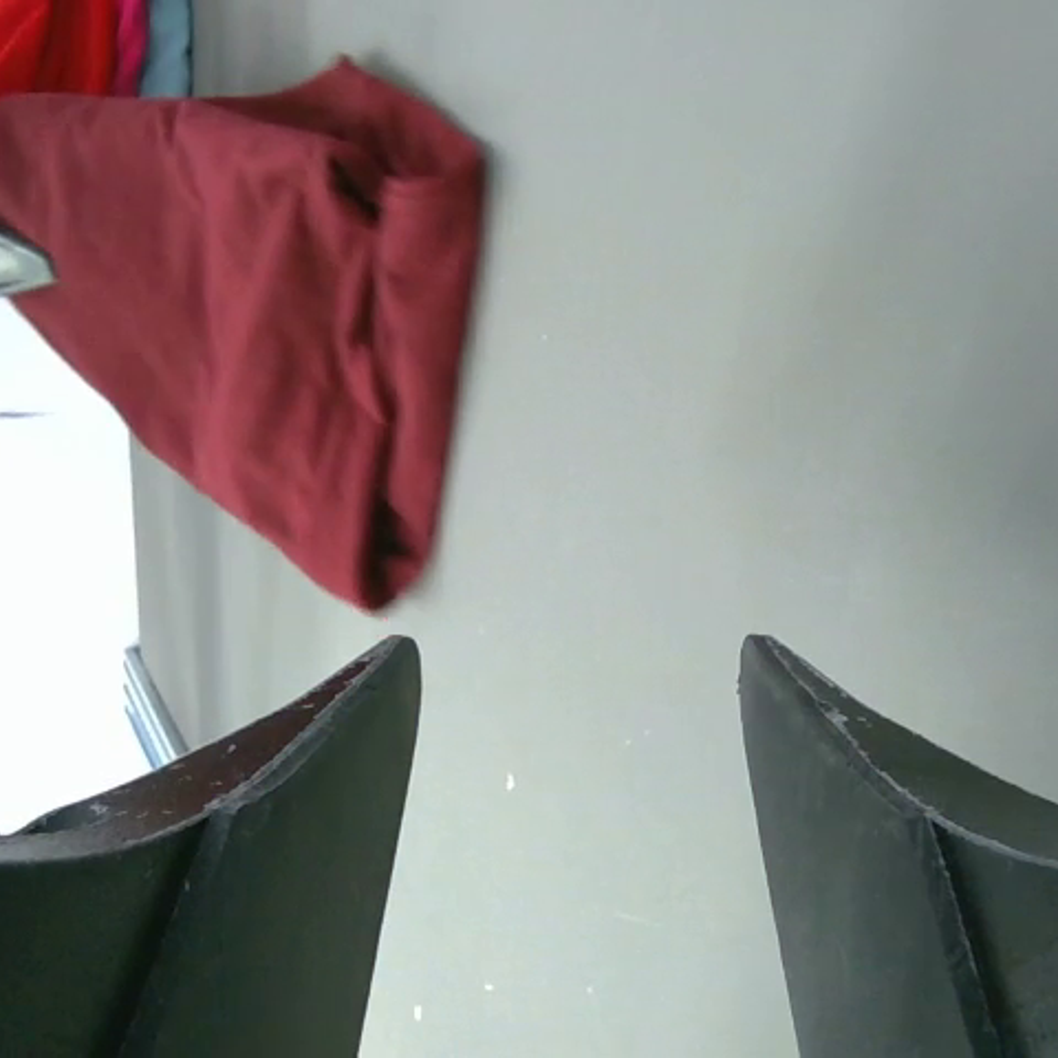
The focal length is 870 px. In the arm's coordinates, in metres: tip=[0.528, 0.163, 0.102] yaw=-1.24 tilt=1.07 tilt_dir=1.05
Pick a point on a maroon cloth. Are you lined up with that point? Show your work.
Maroon cloth: at (263, 254)
Going straight down, the gripper lands at: (842, 592)
Gap right in the picture ≈ -0.229 m
Gap up in the picture ≈ 0.099 m
Picture right, in the arm's axes = (cos(yaw), sin(yaw)) = (cos(-1.24), sin(-1.24)) = (0.325, -0.946)
Picture up, in the arm's axes = (-sin(yaw), cos(yaw)) = (0.946, 0.325)
Move = gap right * picture right + gap up * picture up = -0.229 * (0.325, -0.946) + 0.099 * (0.946, 0.325) = (0.019, 0.249) m
Goal = tip + move = (0.528, 0.163) + (0.019, 0.249) = (0.547, 0.412) m
Length of the move = sqrt(0.019^2 + 0.249^2) = 0.250 m
Lined up (within 0.02 m)? 0.250 >= 0.02, so no
